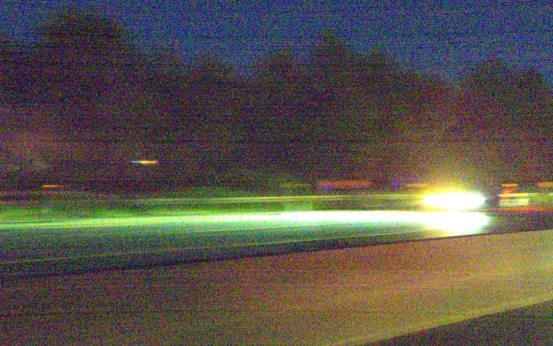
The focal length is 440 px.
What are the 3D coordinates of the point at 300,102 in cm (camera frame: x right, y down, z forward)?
(196, -582, 3798)

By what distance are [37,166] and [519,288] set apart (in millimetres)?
23094

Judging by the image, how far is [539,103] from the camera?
52.9m

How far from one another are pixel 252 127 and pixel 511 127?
3080cm

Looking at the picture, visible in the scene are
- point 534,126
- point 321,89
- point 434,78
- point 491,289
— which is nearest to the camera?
point 491,289

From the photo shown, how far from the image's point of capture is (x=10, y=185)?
21.2 m

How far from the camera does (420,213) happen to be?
2102 cm

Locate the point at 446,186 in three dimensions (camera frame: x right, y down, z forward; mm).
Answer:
(15275, 1153, 40727)

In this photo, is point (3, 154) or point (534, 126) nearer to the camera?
point (3, 154)

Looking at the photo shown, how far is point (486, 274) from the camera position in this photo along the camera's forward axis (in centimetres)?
524

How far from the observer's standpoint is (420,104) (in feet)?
144

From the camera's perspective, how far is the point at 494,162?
44.2 metres

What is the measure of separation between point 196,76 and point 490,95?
35.7 m

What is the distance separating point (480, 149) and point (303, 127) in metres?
21.4

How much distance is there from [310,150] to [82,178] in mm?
16417

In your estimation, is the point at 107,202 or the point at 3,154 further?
the point at 3,154

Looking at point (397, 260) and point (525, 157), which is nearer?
point (397, 260)

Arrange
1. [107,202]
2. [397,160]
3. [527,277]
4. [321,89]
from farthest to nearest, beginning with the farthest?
[321,89]
[397,160]
[107,202]
[527,277]

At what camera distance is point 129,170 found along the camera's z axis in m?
24.5

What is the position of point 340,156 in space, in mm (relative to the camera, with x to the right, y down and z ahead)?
(5095, -1311, 35592)

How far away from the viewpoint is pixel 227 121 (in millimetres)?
32560

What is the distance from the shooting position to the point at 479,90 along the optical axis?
47.9 metres

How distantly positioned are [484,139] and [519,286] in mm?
46416
